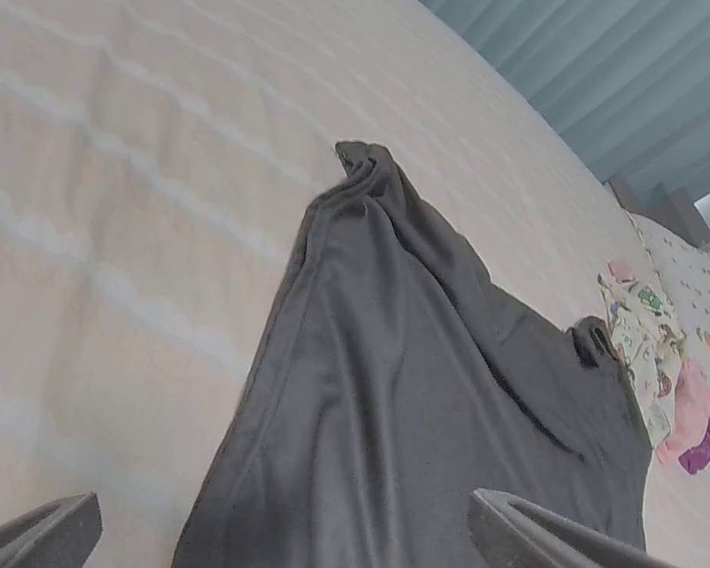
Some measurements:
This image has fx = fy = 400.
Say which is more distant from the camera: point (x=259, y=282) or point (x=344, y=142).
point (x=344, y=142)
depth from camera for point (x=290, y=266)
approx. 242mm
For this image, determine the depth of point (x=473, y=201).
approx. 470mm
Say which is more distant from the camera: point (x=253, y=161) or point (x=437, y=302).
point (x=437, y=302)
